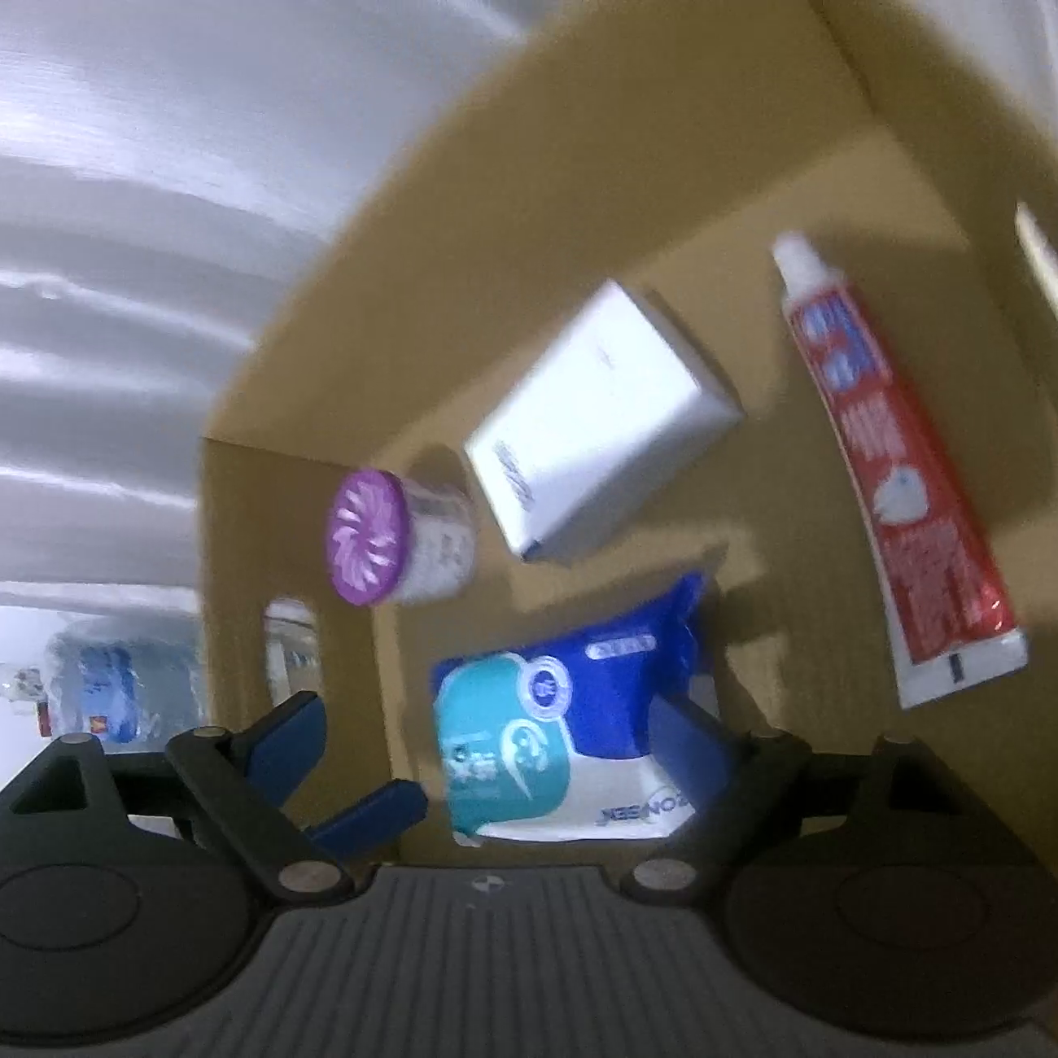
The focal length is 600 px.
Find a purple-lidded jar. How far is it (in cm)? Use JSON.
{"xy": [400, 541], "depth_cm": 25.9}
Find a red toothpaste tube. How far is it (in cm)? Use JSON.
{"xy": [951, 626], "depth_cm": 12.8}
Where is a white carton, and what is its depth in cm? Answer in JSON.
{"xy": [622, 402], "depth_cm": 19.4}
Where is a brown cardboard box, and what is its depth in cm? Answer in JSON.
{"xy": [653, 141], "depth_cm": 16.3}
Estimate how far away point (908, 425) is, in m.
0.136
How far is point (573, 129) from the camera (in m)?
0.157
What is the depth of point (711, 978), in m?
0.041
